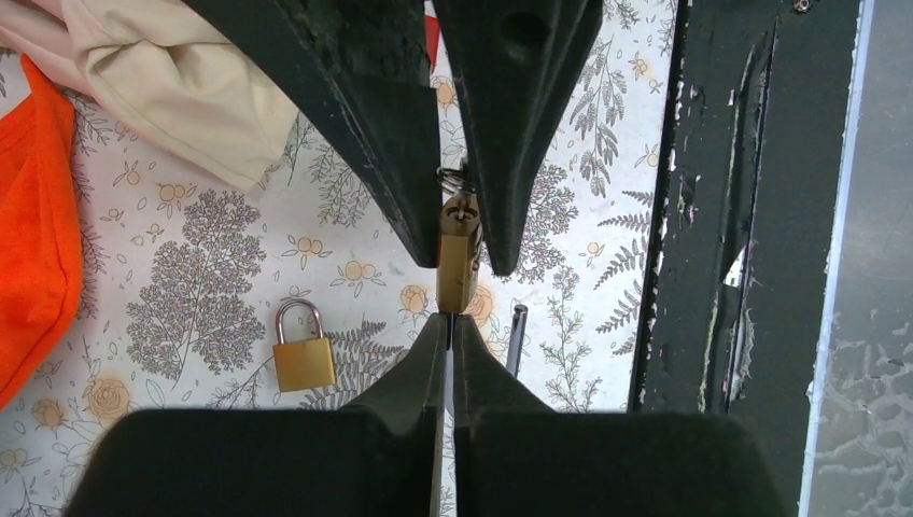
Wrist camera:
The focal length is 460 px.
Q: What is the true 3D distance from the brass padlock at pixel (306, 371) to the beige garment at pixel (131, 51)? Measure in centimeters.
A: 20.0cm
